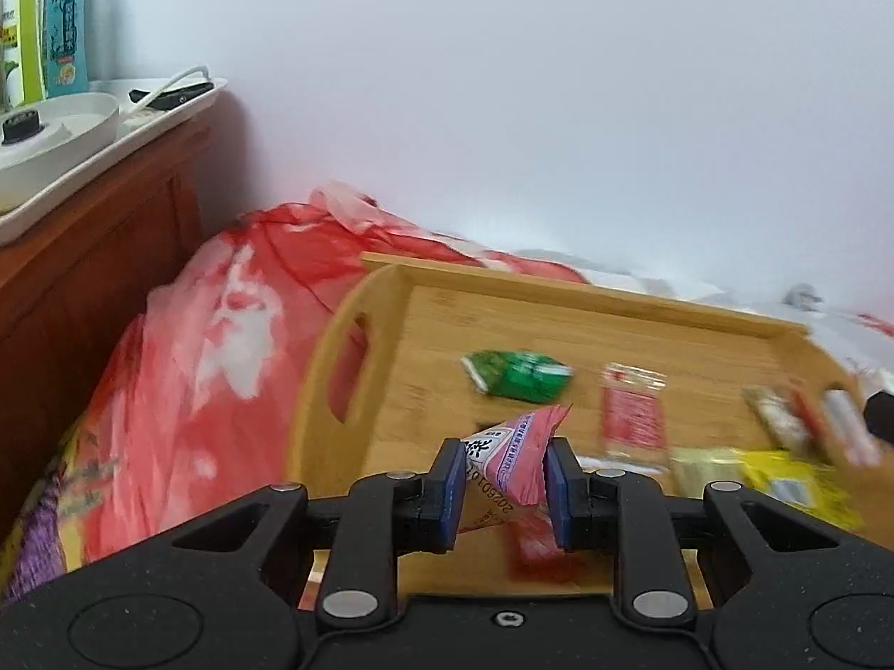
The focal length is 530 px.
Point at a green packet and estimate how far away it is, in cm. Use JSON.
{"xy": [521, 376], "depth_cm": 29.9}
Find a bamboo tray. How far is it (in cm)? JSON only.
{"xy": [419, 313], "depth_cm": 36.9}
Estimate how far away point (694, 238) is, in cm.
52.9
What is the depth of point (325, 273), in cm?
39.9
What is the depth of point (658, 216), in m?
0.518
